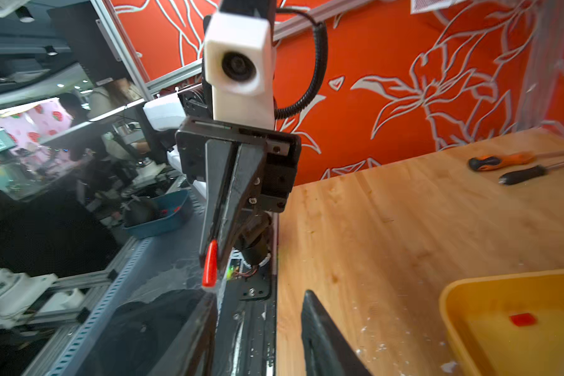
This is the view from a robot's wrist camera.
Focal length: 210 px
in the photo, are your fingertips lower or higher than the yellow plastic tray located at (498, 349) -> higher
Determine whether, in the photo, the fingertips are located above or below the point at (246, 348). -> above
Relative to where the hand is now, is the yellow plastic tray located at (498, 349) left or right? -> right
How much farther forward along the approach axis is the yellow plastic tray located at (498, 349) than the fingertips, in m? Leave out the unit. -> 0.092
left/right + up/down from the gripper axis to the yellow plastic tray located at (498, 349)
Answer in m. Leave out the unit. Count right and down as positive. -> (0.301, 0.208)
